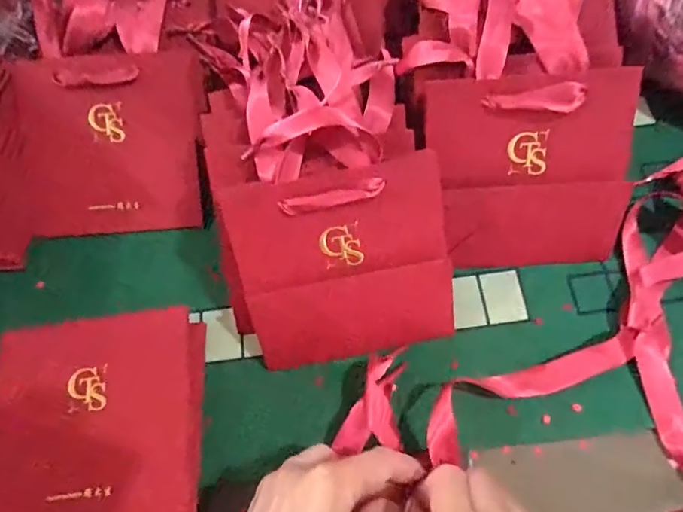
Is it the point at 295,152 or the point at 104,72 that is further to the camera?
the point at 104,72

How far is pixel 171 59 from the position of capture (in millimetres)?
382

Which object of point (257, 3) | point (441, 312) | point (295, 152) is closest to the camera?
point (295, 152)

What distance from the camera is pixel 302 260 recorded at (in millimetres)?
318

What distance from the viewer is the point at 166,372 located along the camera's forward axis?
0.341 m

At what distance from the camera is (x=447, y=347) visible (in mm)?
351

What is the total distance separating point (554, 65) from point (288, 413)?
0.993ft

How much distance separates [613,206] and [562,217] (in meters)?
0.036

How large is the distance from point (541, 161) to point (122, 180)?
1.069 feet

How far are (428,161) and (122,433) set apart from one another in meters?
0.274

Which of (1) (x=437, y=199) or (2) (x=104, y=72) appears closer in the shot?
(1) (x=437, y=199)

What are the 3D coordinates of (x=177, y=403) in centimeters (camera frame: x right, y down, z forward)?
(-11.6, 10.4, 33.7)

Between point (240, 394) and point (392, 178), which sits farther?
point (240, 394)

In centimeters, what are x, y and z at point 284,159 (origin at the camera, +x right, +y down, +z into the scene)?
(-3.5, -6.0, 29.7)

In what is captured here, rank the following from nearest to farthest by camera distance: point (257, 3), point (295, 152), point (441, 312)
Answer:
1. point (295, 152)
2. point (441, 312)
3. point (257, 3)

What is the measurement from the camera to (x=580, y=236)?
1.184 ft

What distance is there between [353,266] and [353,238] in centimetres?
2.1

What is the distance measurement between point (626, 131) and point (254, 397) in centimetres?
32.4

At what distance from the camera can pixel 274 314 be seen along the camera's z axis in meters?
0.331

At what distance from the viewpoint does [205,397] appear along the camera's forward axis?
34.4 centimetres

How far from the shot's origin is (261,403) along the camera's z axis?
0.345 m

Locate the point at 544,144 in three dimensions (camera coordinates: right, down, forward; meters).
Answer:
(0.141, -0.077, 0.330)

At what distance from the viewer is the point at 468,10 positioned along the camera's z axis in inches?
12.85
